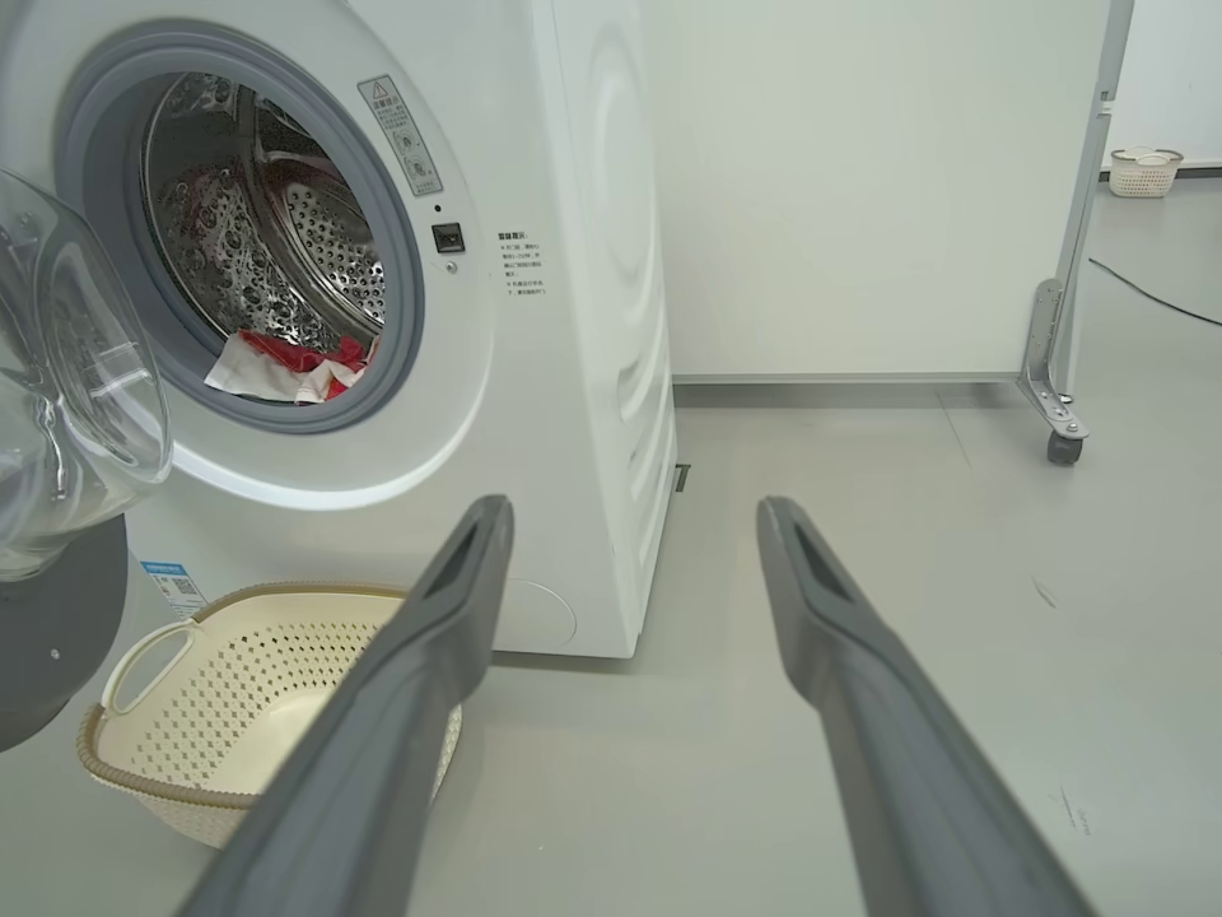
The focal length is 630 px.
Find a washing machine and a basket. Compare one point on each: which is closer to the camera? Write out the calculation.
Washing machine: pixel (453, 199), depth: about 44.7 cm
Basket: pixel (187, 746), depth: about 58.8 cm
Comparison: 44.7 < 58.8
Answer: washing machine
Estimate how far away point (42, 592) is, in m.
0.369
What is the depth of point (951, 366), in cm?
105.3
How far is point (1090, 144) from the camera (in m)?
0.834
